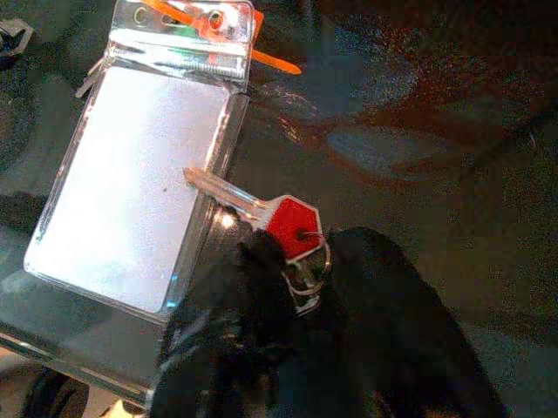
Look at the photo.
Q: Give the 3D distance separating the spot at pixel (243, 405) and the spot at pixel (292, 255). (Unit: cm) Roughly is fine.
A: About 4 centimetres.
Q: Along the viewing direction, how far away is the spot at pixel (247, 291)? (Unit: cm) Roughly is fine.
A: 7 centimetres from the camera.
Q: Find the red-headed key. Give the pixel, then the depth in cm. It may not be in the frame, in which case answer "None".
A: (292, 225), 10 centimetres
